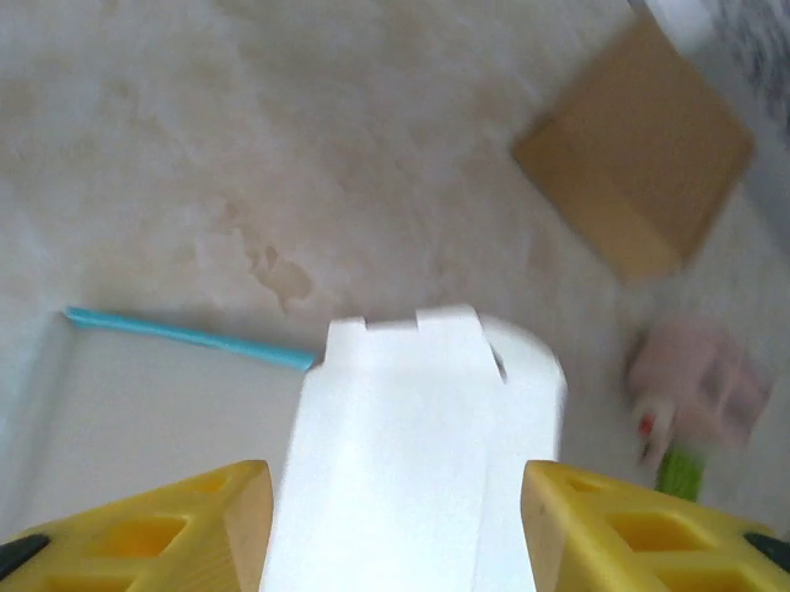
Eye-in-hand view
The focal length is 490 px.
Input: For 'the gripper does not have the blue strip on its ___ side' to be inaccurate in the camera view, which word goes in the blank, right or left?
Output: Left
Input: To line up the gripper with the pink toy, which way, left or right, should the gripper be moved in the camera's view?
Output: Right
Input: From the camera, which is not to the right of the other, the blue strip or the pink toy?
Output: The blue strip
